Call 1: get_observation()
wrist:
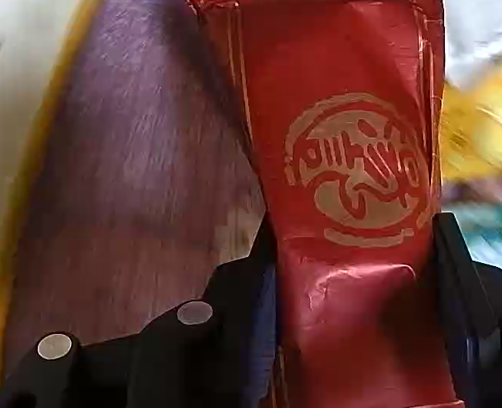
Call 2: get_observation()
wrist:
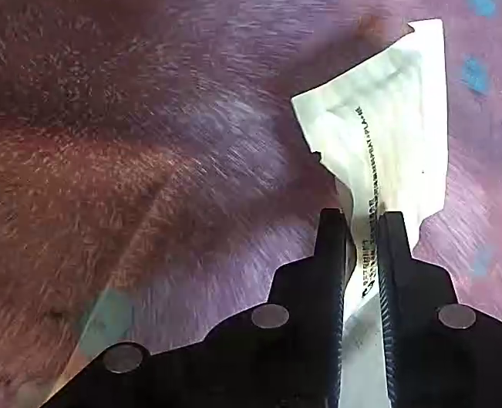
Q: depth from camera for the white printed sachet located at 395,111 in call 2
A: 13.1 centimetres
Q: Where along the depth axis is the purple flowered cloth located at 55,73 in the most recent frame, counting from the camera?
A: 10.7 centimetres
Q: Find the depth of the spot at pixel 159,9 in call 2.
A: 12.0 centimetres
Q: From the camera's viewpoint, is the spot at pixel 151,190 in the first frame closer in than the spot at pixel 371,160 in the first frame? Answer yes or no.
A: no
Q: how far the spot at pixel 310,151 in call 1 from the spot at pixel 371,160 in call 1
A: 1.4 centimetres
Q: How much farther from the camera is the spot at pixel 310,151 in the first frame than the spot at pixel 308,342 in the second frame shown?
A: 2.7 centimetres
